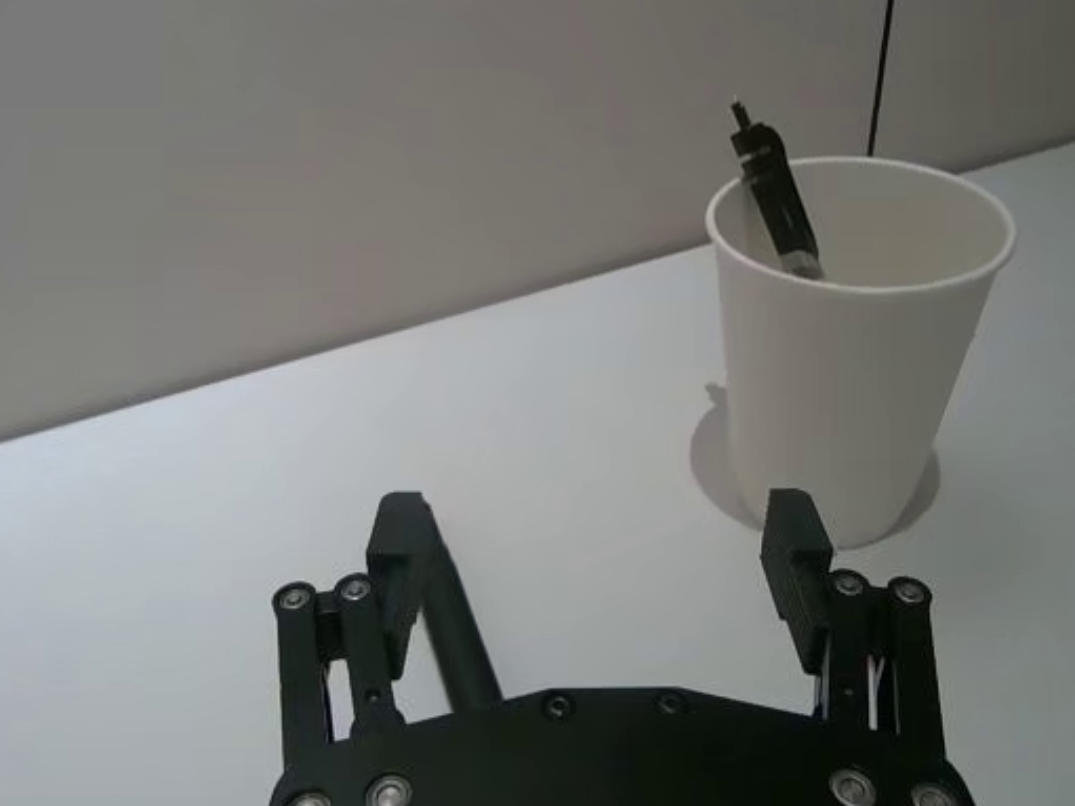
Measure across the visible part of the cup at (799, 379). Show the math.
Real span ≈ 13.0 cm
Edges: (747, 508), (887, 161)
Span in the image = √((887 − 747)² + (508 − 161)²) = 374 px
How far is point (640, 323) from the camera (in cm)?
41.8
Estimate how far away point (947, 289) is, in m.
0.22
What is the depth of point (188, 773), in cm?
24.1
